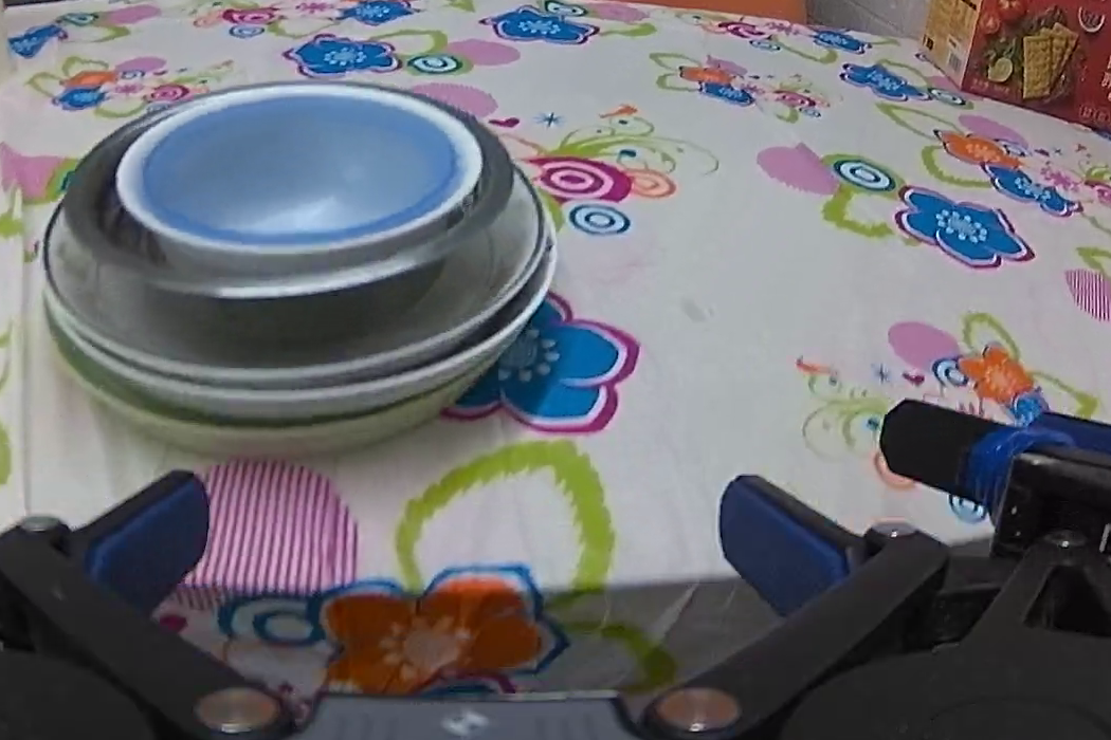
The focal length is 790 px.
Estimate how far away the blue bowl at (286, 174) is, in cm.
24.0
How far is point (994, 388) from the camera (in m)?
0.260
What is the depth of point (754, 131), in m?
0.444
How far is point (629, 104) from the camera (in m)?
0.461
